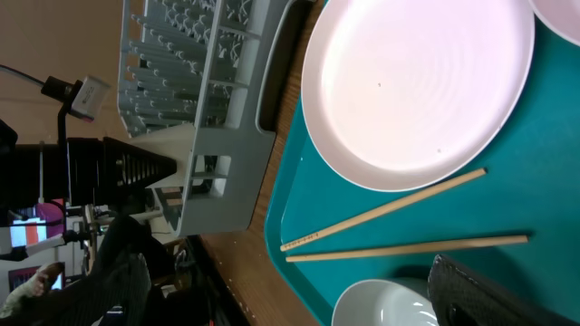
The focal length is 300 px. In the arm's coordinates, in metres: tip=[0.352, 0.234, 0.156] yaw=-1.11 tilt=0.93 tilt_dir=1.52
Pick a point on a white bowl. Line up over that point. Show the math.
White bowl: at (377, 302)
Going straight down, the gripper lands at: (468, 211)
Offset right in the picture ≈ -0.059 m
Offset up in the picture ≈ -0.081 m
Picture right, in the arm's axes = (cos(yaw), sin(yaw)) = (cos(-1.11), sin(-1.11)) = (0.445, -0.896)
Picture up, in the arm's axes = (-sin(yaw), cos(yaw)) = (0.896, 0.445)
Move = offset right · picture right + offset up · picture up = -0.059 · (0.445, -0.896) + (-0.081) · (0.896, 0.445) = (-0.099, 0.017) m
Goal = tip + move = (0.352, 0.234) + (-0.099, 0.017) = (0.253, 0.251) m
Distance to move = √((-0.099)² + 0.017²) = 0.100 m
Lined up before moving (within 0.02 m)? 0.100 ≥ 0.02, so no
